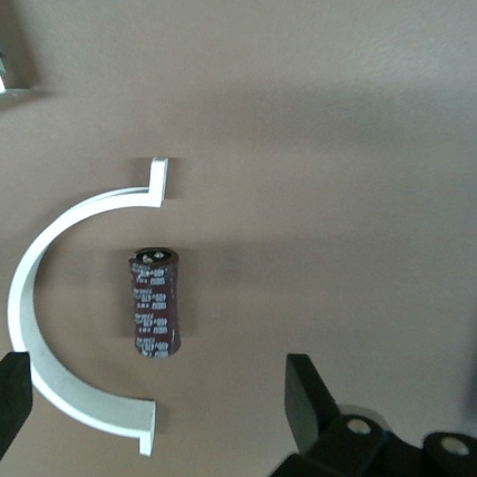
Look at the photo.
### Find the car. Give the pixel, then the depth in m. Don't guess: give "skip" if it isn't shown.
skip

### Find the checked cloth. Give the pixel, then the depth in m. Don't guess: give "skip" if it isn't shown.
skip

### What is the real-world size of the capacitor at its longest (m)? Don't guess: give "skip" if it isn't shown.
0.066 meters

